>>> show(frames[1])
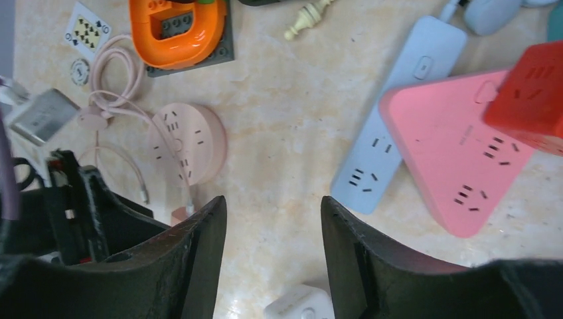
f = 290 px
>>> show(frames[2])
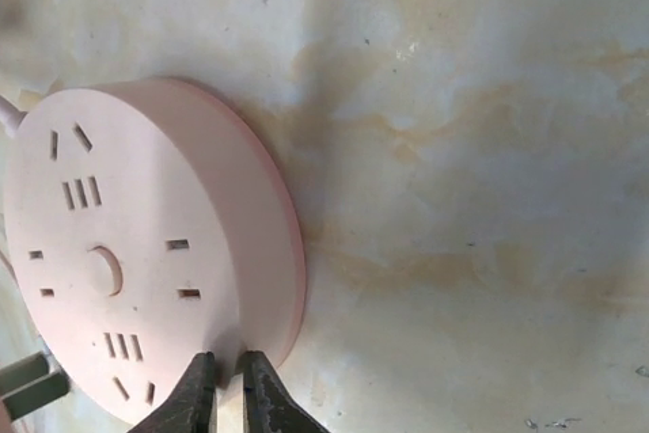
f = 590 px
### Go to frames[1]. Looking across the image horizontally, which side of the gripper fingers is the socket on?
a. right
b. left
a

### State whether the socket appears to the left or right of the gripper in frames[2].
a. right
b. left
b

